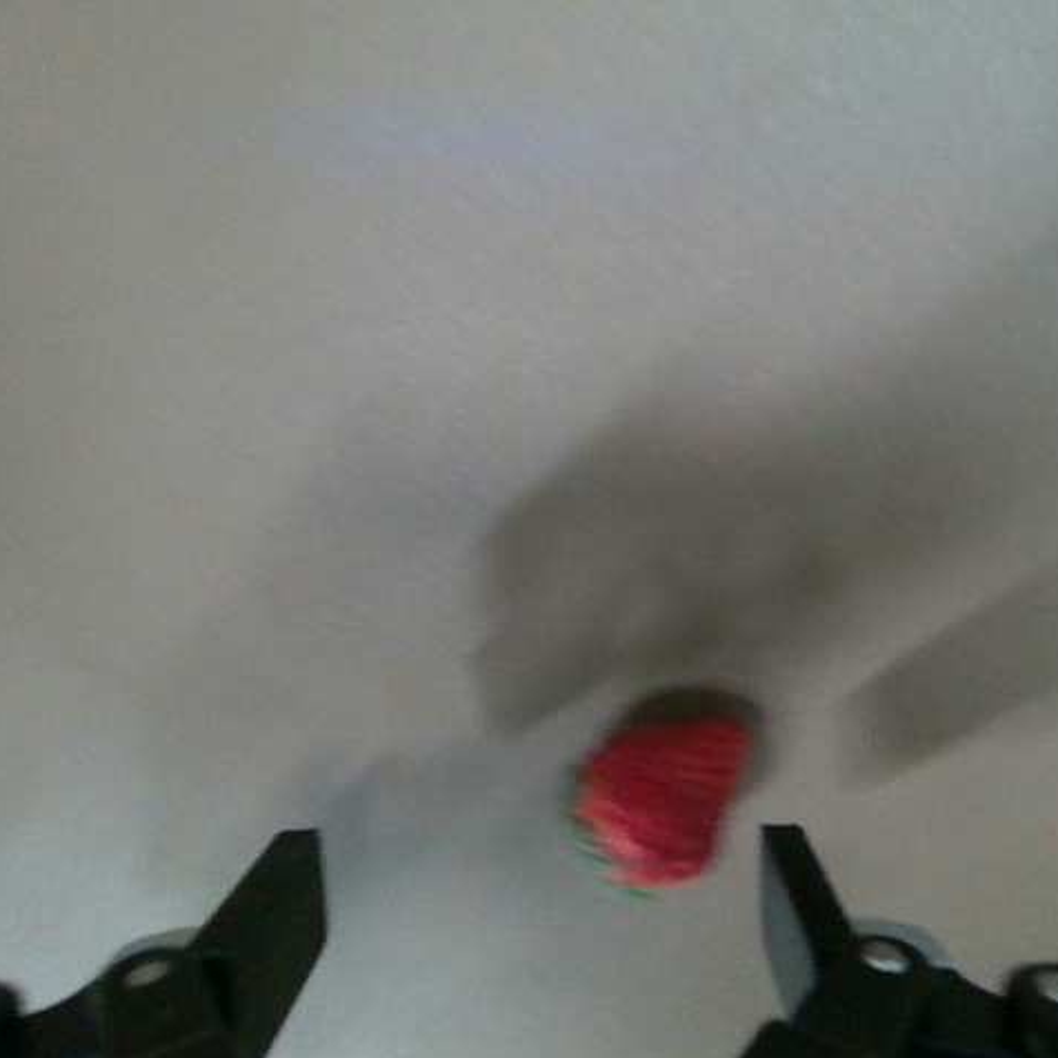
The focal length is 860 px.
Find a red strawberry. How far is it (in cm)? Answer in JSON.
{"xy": [654, 787], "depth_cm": 15.9}
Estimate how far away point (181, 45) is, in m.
0.142
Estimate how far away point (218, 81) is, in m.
0.143
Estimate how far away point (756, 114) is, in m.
0.129
